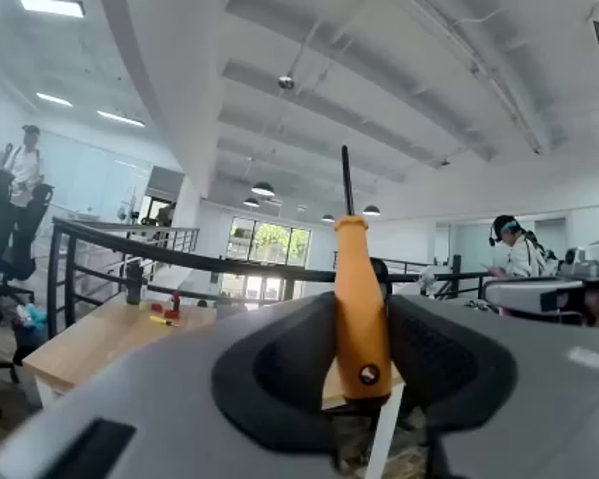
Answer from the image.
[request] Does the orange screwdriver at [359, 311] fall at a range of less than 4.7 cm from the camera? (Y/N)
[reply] N
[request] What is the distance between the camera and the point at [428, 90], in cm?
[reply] 234.0 cm
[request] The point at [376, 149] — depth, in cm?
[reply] 464.9 cm
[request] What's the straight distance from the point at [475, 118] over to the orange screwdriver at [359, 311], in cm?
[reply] 445.5 cm
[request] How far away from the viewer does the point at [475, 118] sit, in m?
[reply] 2.522 m
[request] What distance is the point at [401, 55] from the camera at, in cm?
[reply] 187.4 cm
